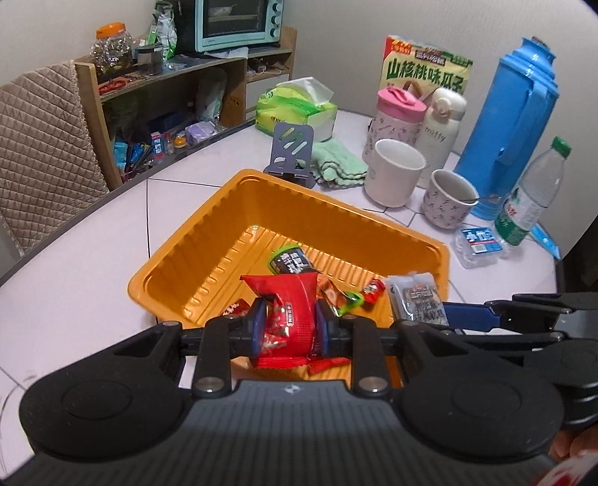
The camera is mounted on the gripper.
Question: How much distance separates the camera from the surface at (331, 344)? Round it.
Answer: 4 inches

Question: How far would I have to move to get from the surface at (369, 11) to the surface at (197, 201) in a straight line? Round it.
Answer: 40 inches

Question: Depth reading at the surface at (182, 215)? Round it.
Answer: 15 inches

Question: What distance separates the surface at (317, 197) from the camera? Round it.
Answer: 13 inches

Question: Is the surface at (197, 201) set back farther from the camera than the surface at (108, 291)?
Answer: yes

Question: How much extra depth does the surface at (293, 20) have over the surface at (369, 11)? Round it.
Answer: 8 inches

